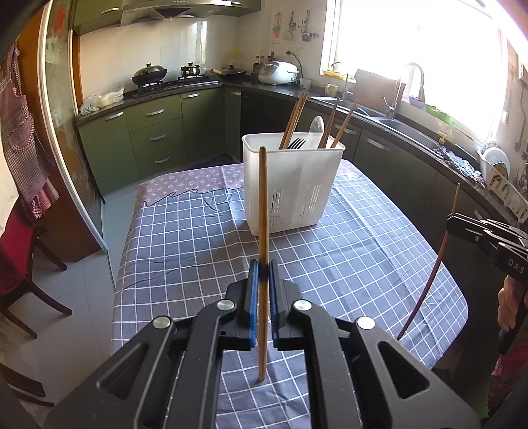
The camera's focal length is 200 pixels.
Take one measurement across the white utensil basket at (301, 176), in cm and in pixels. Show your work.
True span ~ 15.9 cm
Edge pixels: (293, 134), (296, 228)
Apparent span = sqrt((296 - 293)**2 + (228 - 134)**2) = 94 px
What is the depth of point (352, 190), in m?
0.473
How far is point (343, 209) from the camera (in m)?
0.414
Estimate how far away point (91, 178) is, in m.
1.227
